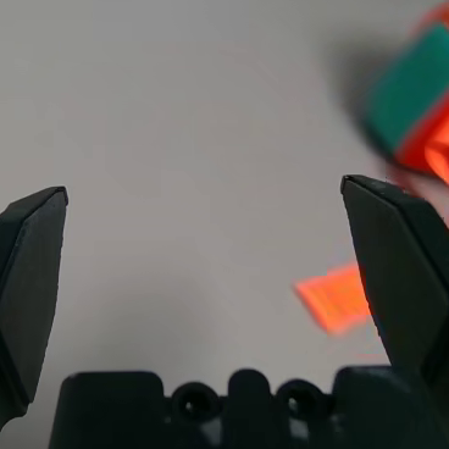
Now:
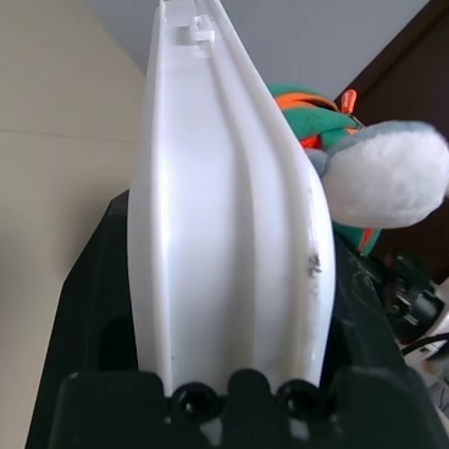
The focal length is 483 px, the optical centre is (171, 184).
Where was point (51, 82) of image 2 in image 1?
out of view
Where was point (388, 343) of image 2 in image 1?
on the gripper
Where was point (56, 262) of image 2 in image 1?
[343, 109]
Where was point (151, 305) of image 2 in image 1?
moved
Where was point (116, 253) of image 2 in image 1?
on the gripper
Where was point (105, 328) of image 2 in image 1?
on the gripper
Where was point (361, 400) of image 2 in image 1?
on the gripper
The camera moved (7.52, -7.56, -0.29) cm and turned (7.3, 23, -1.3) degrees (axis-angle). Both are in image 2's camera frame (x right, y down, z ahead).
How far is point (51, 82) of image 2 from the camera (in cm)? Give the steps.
In image 1: out of view, so can't triangulate
Depth by eye: about 66.6 cm
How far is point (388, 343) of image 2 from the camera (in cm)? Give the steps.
In image 1: it moves with the camera, so can't triangulate
Depth by eye: about 7.5 cm
